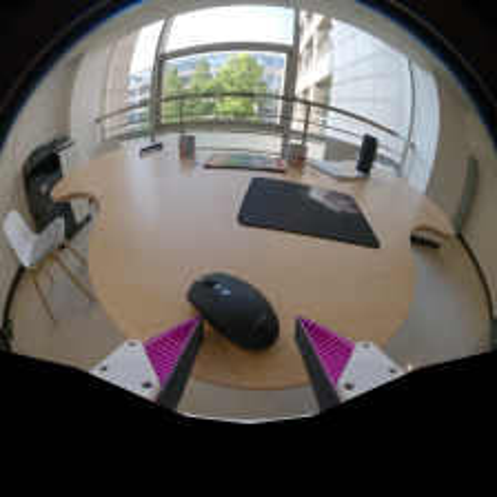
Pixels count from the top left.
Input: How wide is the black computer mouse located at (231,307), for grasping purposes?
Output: 5.6 centimetres
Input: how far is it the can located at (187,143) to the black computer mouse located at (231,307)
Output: 71.4 centimetres
